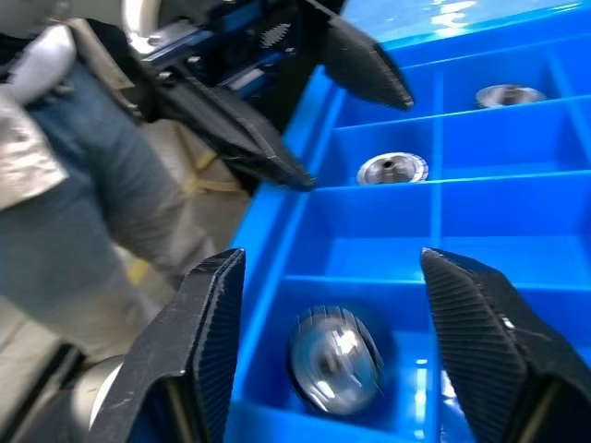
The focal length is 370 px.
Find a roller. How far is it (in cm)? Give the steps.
Location: (334, 358)
Opposite edges: (336, 306), (336, 415)
Size in the image = 415 − 306 = 109 px
Physical size ≈ 3.3 cm
Distance from the camera = focal length × physical size / size in the image = 370 × 3.3 / 109 = 11.2 cm
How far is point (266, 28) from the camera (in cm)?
15.8
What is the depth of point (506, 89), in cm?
18.9
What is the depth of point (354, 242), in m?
0.178
